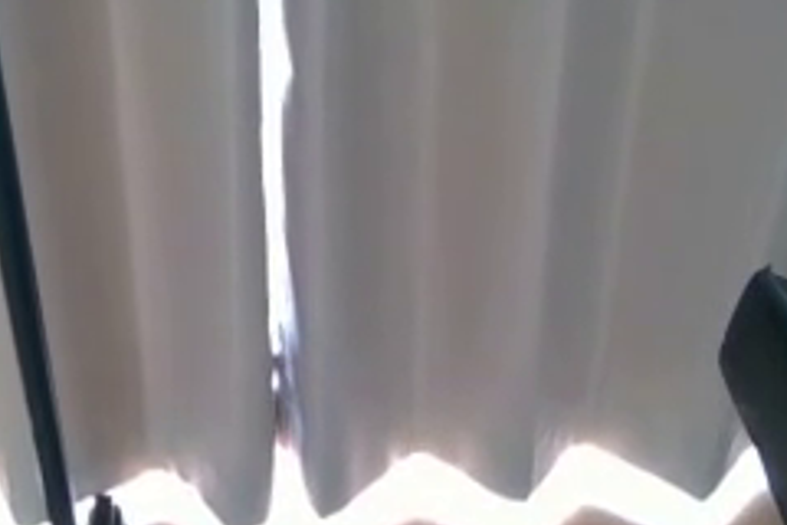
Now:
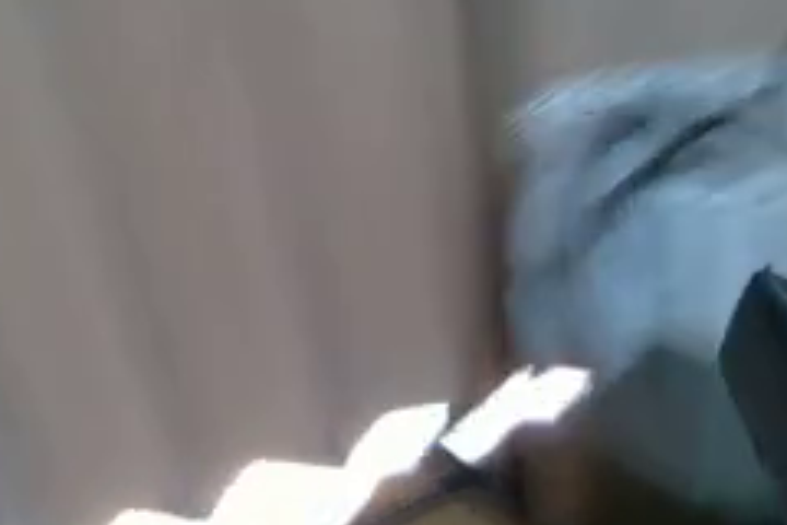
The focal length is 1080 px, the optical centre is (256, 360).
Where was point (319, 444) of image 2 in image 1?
[705, 426]
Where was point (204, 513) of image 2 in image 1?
[542, 458]
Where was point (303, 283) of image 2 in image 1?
[770, 239]
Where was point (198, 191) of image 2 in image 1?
[687, 91]
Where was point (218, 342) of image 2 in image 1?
[634, 276]
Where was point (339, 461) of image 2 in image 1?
[720, 451]
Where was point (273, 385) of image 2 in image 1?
[679, 344]
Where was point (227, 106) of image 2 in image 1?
out of view
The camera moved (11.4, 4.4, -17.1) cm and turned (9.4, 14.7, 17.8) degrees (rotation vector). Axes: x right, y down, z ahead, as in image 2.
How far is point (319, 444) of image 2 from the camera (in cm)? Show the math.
In image 1: (705, 426)
Lens distortion: small
With the camera's turn undone = (705, 426) rotated by (-9.4, -14.7, -17.8) degrees = (438, 502)
Shift in x = 438 - 319 = 119 px
Pixels from centre = 438 - 256 = 182 px
Depth = (focal length × move right - pixels from centre × move ahead) / shift = (1080 × 11.4 - 182 × (-17.1)) / 119 = (12312 - (-3112.2)) / 119 = 15424.2 / 119 = 129.6 cm
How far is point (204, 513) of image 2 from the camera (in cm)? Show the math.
In image 1: (542, 458)
Lens distortion: small
With the camera's turn undone = (542, 458) rotated by (-9.4, -14.7, -17.8) degrees = (308, 582)
Shift in x = 308 - 204 = 104 px
Pixels from centre = 308 - 256 = 52 px
Depth = (focal length × move right - pixels from centre × move ahead) / shift = (1080 × 11.4 - 52 × (-17.1)) / 104 = (12312 - (-889.2)) / 104 = 13201.2 / 104 = 126.9 cm
